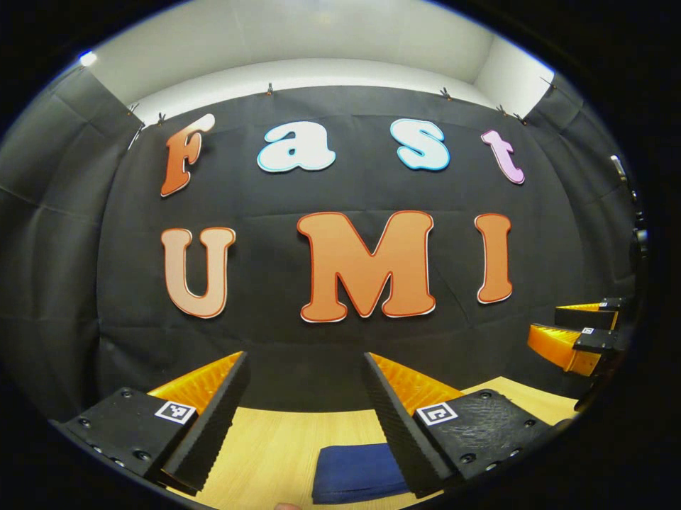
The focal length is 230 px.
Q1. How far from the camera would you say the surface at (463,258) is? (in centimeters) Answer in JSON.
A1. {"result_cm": 49.7}

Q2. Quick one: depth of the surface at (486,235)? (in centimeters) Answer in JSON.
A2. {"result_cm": 48.7}

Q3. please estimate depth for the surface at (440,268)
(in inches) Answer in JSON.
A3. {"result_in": 20.0}

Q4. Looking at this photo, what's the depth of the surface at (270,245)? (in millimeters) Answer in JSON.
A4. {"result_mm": 547}

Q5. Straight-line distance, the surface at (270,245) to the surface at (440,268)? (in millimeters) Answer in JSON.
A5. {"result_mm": 423}

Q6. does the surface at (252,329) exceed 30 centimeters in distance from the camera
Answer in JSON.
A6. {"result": true}

